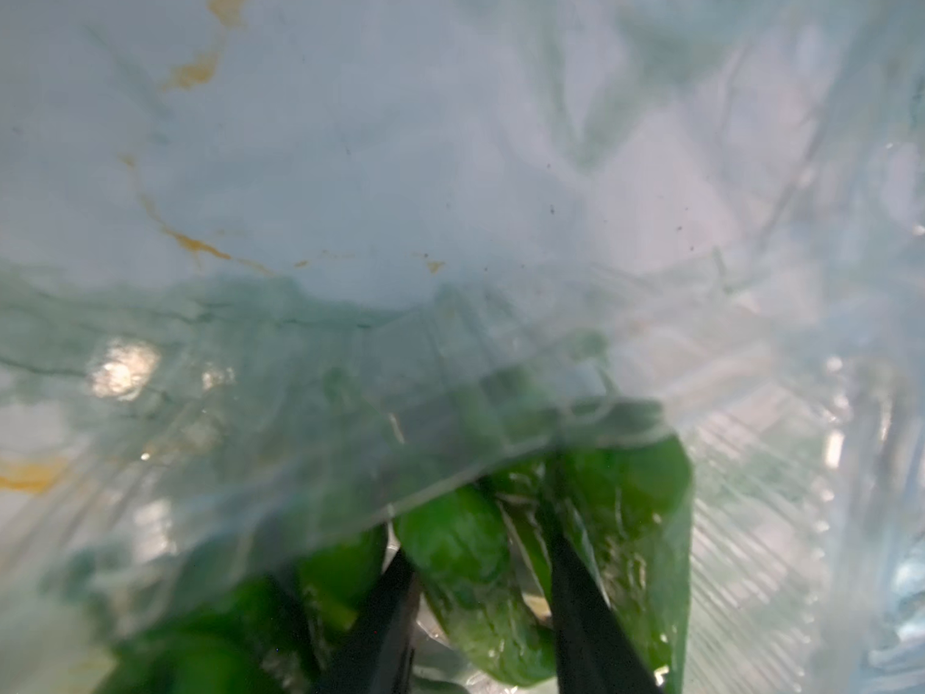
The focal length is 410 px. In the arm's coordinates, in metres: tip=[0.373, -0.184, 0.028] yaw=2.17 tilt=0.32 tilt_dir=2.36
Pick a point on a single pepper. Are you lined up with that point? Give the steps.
Single pepper: pixel (452, 549)
Where the gripper would land: (475, 563)
Error right in the picture: about -0.006 m
Error up in the picture: about 0.015 m
Picture right, in the arm's axes = (cos(yaw), sin(yaw)) = (cos(2.17), sin(2.17)) = (-0.564, 0.826)
Picture up, in the arm's axes = (-sin(yaw), cos(yaw)) = (-0.826, -0.564)
Move = error right * picture right + error up * picture up = -0.006 * (-0.564, 0.826) + 0.015 * (-0.826, -0.564) = (-0.009, -0.013) m
Goal = tip + move = (0.373, -0.184) + (-0.009, -0.013) = (0.364, -0.197) m
Distance to move = sqrt((-0.009)^2 + (-0.013)^2) = 0.016 m
Lined up (within 0.02 m)? 0.016 < 0.02, so yes
